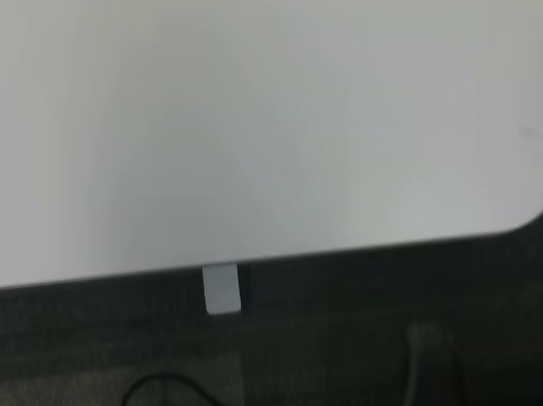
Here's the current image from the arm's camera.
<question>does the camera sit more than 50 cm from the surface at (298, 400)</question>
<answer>Yes.</answer>
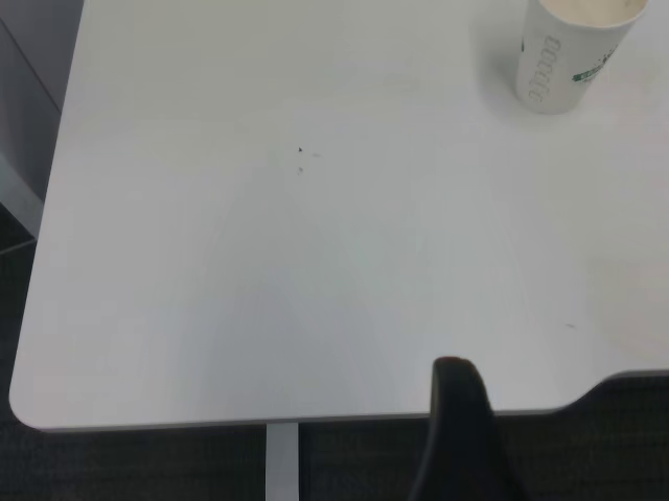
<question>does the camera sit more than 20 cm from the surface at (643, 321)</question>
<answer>Yes.</answer>
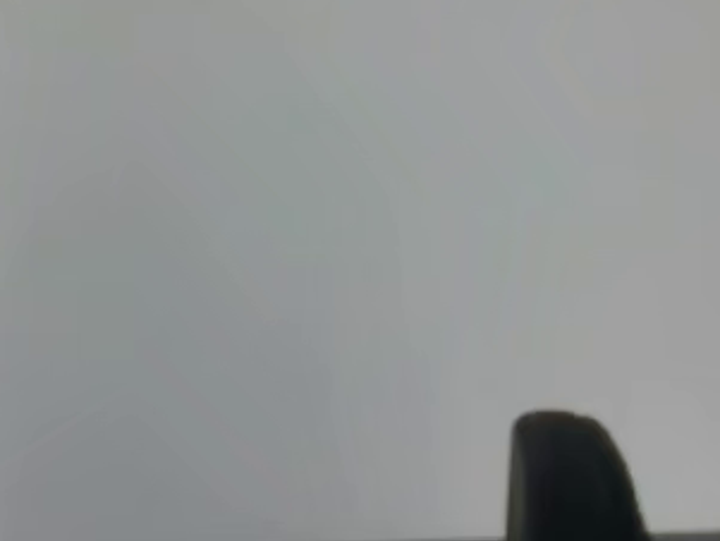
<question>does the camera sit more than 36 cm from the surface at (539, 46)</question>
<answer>Yes.</answer>
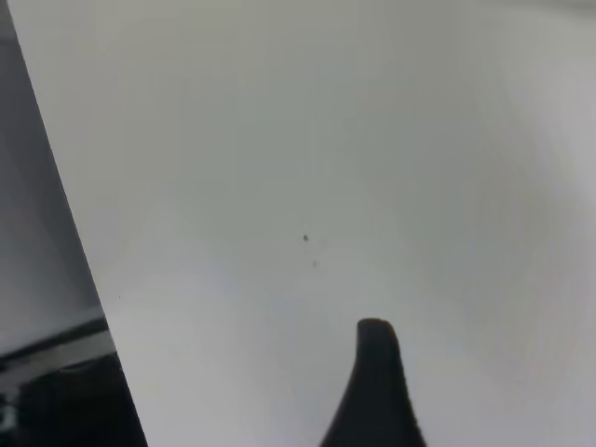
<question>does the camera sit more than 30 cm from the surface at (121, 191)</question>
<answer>Yes.</answer>
